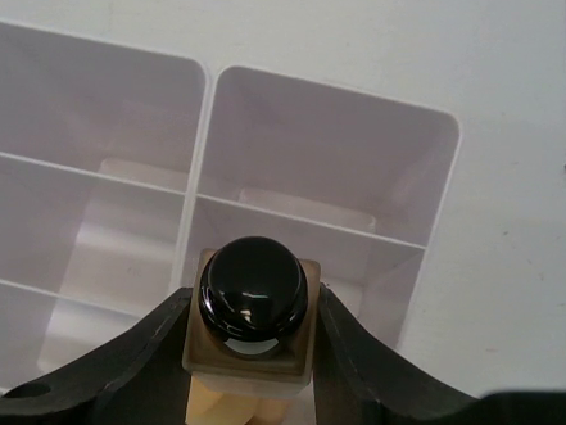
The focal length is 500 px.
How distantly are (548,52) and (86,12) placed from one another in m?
0.320

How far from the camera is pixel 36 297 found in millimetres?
269

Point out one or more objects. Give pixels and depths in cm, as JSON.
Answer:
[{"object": "white box", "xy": [339, 95], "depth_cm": 19.4}, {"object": "tan dark-capped bottle", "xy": [253, 289], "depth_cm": 10.8}]

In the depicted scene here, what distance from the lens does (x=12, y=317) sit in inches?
9.89

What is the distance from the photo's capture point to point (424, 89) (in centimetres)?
34.2

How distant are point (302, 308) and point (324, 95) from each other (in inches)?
4.19

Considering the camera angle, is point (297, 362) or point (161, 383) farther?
point (297, 362)

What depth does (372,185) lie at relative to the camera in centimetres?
26.3

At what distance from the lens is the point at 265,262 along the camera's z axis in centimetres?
11.3

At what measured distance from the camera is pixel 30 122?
231mm

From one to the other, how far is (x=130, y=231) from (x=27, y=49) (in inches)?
5.10

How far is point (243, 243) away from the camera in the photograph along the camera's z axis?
115mm

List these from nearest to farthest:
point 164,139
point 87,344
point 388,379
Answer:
point 388,379
point 164,139
point 87,344

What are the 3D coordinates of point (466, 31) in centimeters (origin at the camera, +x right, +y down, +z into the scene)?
(12.6, -12.4, 35.4)

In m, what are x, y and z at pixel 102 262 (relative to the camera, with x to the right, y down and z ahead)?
(-0.111, 0.031, 0.304)

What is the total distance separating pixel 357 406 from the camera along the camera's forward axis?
2.61 inches

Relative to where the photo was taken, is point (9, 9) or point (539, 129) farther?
point (9, 9)

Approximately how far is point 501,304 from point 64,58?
0.880 ft
